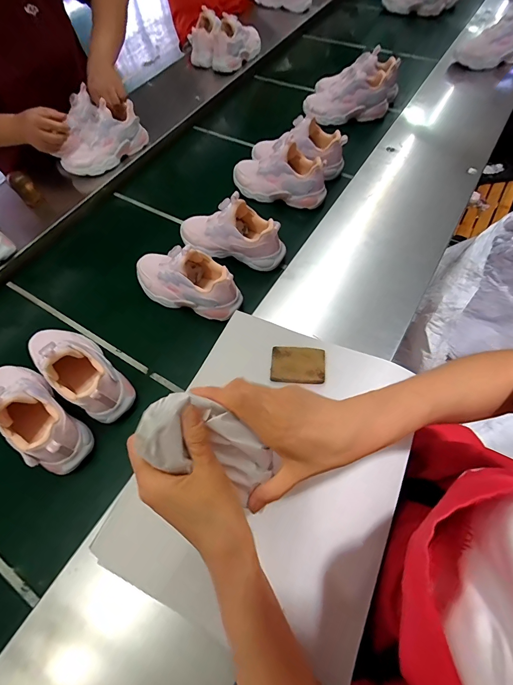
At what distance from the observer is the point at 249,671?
0.254 metres

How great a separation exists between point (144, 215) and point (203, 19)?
70.0 centimetres

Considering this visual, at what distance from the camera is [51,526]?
1.557 feet

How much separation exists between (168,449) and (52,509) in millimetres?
371

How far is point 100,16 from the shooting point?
786 millimetres

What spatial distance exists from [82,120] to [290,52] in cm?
94.9

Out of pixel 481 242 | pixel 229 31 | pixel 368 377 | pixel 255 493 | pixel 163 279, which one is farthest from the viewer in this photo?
pixel 229 31

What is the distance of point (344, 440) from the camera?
0.944ft

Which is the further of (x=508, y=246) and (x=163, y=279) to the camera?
(x=508, y=246)

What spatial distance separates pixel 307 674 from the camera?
278mm

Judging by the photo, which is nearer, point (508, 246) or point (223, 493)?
point (223, 493)

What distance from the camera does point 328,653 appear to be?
0.334 meters

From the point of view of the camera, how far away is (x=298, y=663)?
275 mm

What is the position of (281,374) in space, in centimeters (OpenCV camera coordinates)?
(3.3, 4.3, 45.2)

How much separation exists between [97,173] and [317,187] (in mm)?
512

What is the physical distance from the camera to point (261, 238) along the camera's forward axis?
1.927 feet

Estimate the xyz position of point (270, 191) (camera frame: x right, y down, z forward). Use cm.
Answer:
(3.1, -32.7, 72.5)

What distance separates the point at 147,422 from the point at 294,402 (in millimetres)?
130

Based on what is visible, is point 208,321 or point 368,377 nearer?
point 368,377

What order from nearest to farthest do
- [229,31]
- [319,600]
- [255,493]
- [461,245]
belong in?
[255,493]
[319,600]
[461,245]
[229,31]

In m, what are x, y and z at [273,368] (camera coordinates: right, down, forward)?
(0.024, 0.035, 0.458)

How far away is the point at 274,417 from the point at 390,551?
0.857 ft

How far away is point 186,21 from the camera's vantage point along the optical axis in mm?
1413
